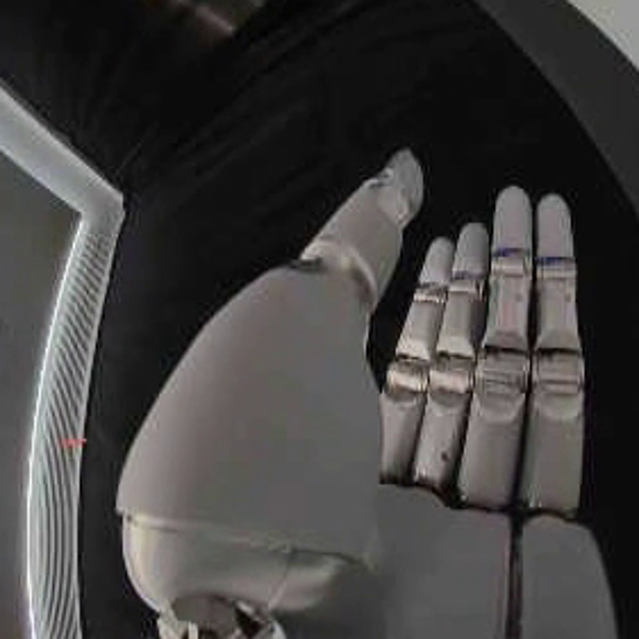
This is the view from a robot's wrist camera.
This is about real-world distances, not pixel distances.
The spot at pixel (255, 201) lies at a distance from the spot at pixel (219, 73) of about 680 mm.
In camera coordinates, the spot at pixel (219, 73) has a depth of 1205 mm.
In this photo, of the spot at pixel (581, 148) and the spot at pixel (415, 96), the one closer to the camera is the spot at pixel (581, 148).
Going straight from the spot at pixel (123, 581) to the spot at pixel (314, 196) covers 1379 mm.
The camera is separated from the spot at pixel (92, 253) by 1426 mm.
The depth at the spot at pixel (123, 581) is 956 mm.
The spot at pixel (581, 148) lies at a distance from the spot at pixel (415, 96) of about 458 mm.
